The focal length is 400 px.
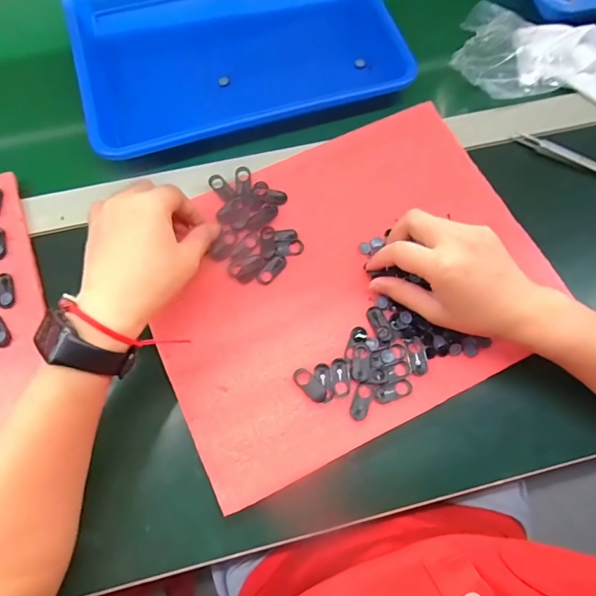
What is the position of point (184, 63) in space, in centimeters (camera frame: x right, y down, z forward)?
(-13.8, -28.8, 50.1)

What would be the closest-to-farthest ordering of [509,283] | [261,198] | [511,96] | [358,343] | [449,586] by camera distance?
[449,586]
[509,283]
[358,343]
[261,198]
[511,96]

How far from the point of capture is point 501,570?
0.799 ft

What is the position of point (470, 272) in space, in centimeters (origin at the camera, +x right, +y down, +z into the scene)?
(12.3, -1.8, 27.9)

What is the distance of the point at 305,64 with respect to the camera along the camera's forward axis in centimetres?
48.0

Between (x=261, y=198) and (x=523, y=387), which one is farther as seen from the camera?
(x=261, y=198)

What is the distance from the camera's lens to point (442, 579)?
247 millimetres

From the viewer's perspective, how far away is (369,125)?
0.40 meters

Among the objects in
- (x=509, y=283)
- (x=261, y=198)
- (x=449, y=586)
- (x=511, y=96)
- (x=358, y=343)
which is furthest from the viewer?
(x=511, y=96)

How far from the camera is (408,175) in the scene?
387 mm

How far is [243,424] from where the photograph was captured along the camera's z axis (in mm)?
313

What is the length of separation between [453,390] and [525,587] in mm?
132

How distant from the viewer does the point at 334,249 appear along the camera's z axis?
36.0 centimetres

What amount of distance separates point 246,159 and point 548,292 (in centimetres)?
28.6

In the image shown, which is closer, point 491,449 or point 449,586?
point 449,586

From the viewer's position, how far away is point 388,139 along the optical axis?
395mm

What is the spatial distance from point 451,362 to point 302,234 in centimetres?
17.3

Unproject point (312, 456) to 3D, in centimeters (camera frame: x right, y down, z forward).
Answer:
(1.2, 12.3, 30.4)

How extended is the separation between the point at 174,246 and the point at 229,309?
0.08m

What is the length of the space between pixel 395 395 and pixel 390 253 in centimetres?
11.3

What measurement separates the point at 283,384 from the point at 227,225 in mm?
154

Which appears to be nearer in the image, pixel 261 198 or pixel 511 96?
pixel 261 198

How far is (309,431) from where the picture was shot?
310 mm
